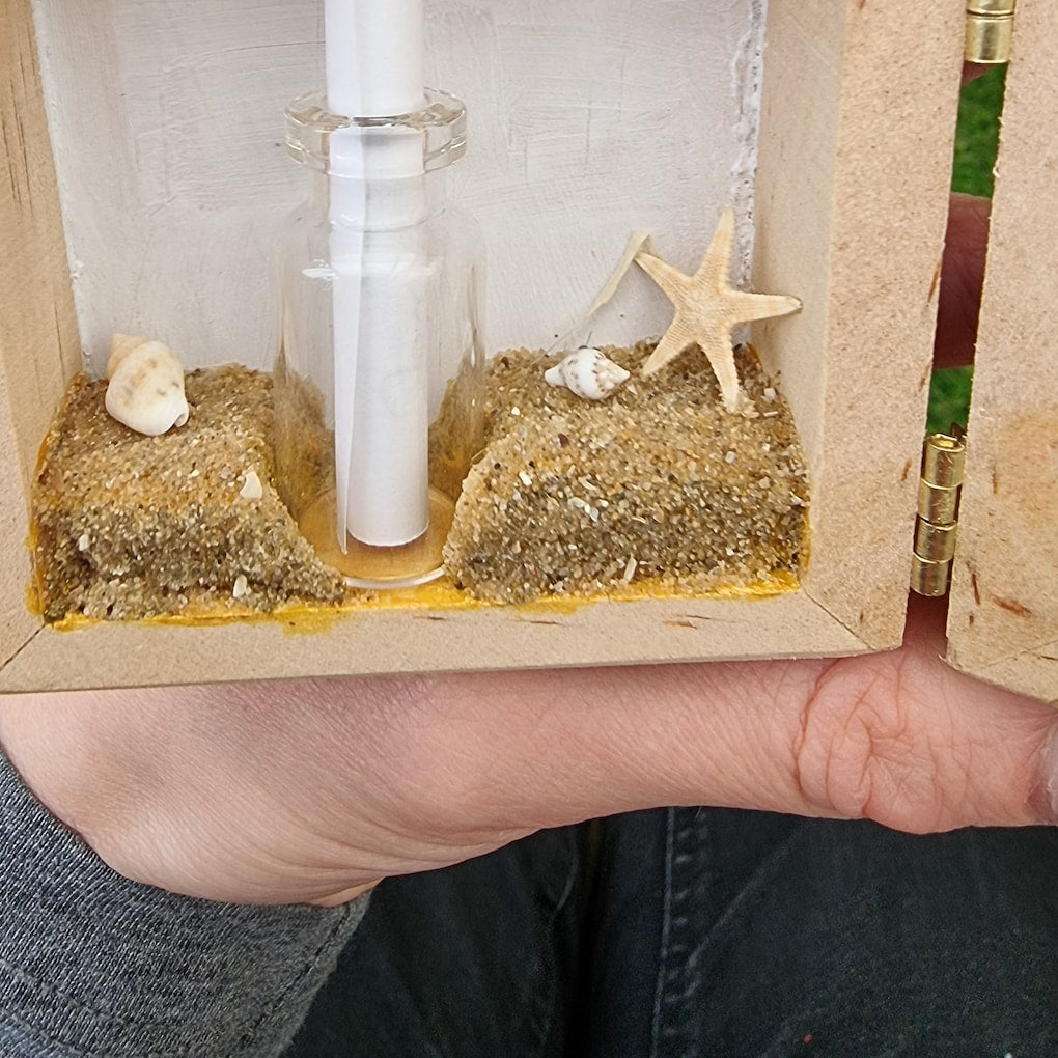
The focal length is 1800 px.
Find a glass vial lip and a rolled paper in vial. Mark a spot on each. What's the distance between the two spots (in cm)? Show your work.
Glass vial lip: at (328, 122), depth ≈ 15.0 cm
Rolled paper in vial: at (376, 230), depth ≈ 15.0 cm
Difference in the image plane ≈ 1.0 cm
Depth difference = 15.0 - 15.0 = 0.0 cm
Total distance = √(difference in the image plane² + depth difference²) = √(1.0² + 0.0²) = 1.0 cm
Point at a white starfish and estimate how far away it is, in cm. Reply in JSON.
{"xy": [710, 310], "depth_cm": 15.8}
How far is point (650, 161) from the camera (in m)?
0.164
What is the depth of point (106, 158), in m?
0.159
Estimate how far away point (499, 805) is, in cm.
16.9
